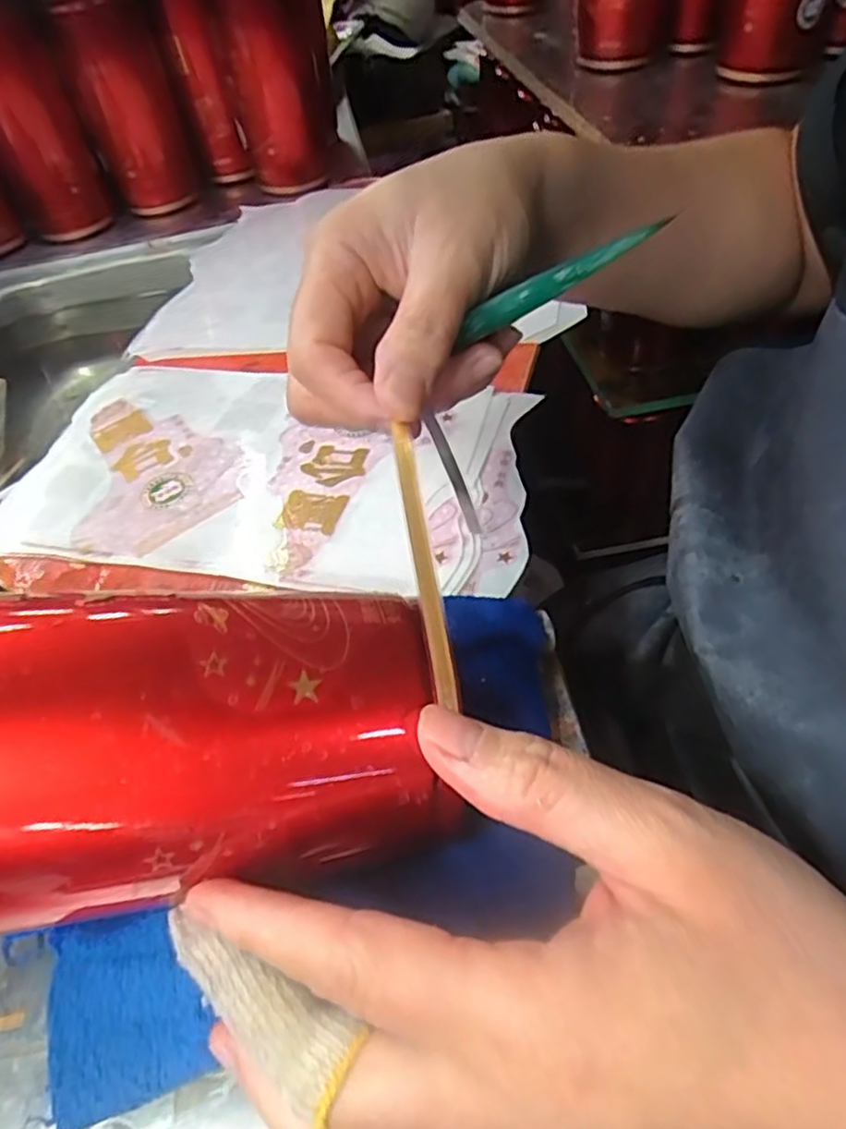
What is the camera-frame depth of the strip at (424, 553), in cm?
19.5
